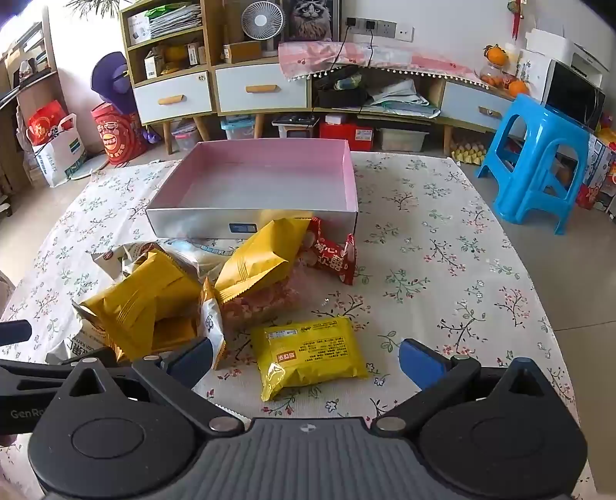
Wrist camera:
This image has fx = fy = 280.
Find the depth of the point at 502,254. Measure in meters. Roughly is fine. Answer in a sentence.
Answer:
The point at 502,254 is at a depth of 0.32 m.
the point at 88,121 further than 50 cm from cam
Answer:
yes
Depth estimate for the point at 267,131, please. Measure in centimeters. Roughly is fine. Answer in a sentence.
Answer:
From the lens, the point at 267,131 is about 117 cm away.
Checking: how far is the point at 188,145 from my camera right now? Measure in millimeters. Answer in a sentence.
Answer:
The point at 188,145 sits 1185 mm from the camera.
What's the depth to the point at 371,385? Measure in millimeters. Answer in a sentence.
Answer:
The distance from the camera to the point at 371,385 is 218 mm.
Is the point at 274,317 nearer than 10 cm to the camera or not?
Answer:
no
